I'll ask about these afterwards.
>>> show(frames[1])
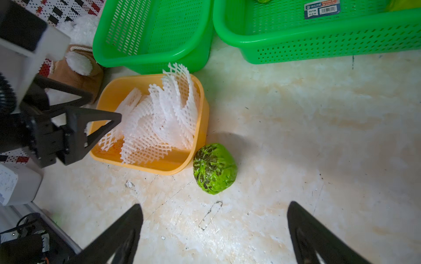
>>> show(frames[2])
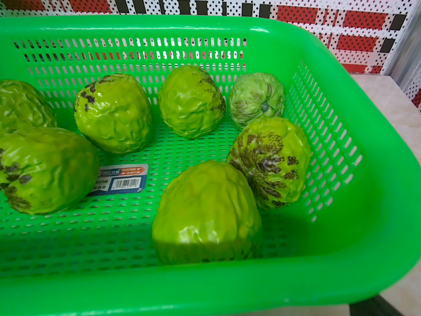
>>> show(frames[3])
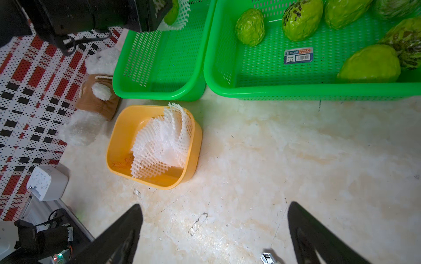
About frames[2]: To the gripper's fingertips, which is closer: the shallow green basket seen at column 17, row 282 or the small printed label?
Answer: The shallow green basket.
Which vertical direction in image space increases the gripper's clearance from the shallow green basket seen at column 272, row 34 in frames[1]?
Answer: Down.
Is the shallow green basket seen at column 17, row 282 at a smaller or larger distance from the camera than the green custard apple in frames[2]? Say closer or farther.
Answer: Closer.
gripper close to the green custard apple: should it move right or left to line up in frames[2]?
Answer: Left.
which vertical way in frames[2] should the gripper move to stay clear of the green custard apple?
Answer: Down.
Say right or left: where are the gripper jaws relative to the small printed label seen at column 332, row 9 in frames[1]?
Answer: Left.
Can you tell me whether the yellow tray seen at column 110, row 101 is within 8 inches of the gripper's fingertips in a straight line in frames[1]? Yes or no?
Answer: No.
